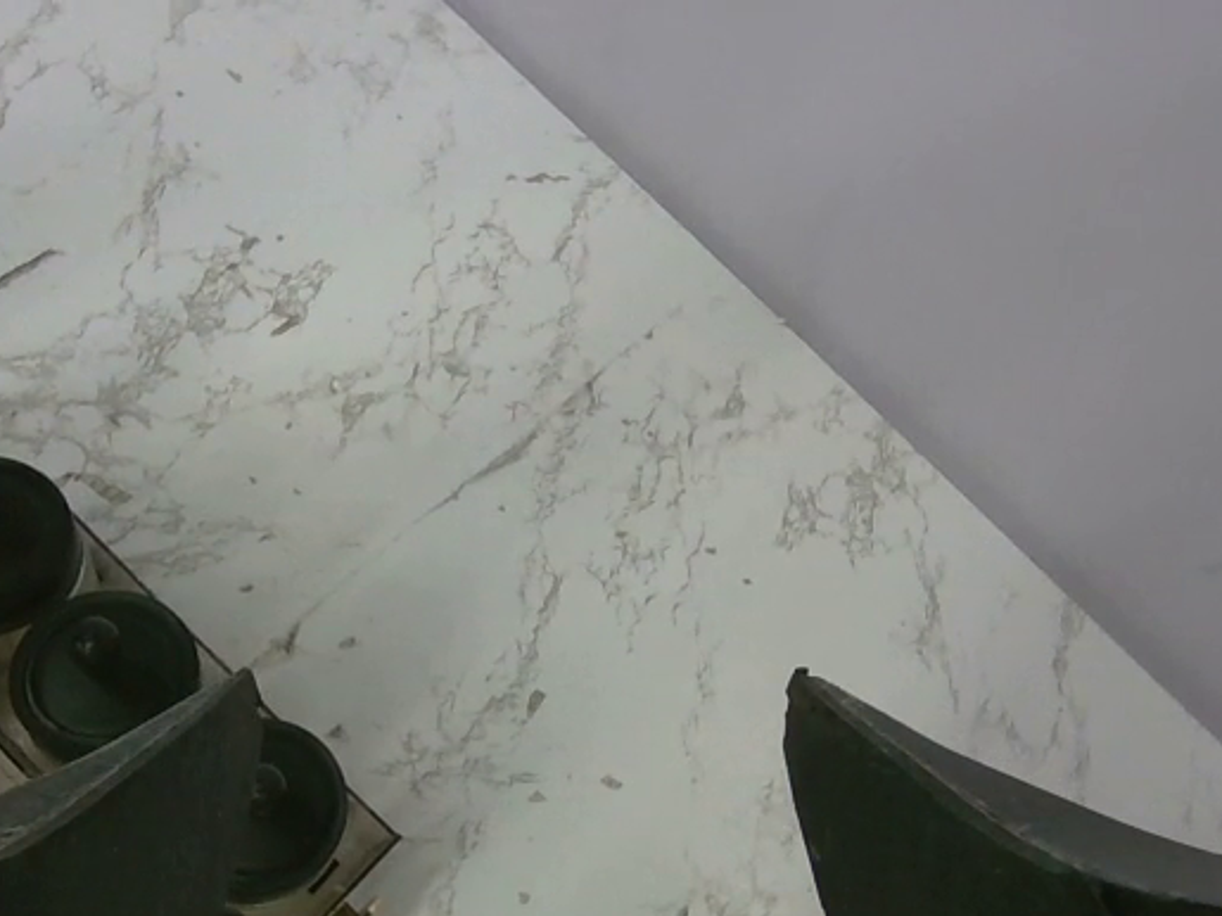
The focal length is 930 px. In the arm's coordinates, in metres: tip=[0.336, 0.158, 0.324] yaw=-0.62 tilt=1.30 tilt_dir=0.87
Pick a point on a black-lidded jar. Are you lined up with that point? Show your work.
Black-lidded jar: pixel (105, 663)
Going straight down, the gripper lands at: (339, 885)
Error right in the image ~ -0.093 m
Error up in the image ~ 0.059 m
Image right, in the arm's axes = (cos(yaw), sin(yaw)) = (cos(-0.62), sin(-0.62)) = (0.814, -0.581)
Image up, in the arm's axes = (-sin(yaw), cos(yaw)) = (0.581, 0.814)
Move = error right * image right + error up * image up = -0.093 * (0.814, -0.581) + 0.059 * (0.581, 0.814) = (-0.041, 0.102) m
Goal = tip + move = (0.336, 0.158) + (-0.041, 0.102) = (0.295, 0.260) m
Length of the move = sqrt((-0.041)**2 + 0.102**2) = 0.110 m
Lined up (within 0.02 m)? 0.110 >= 0.02, so no
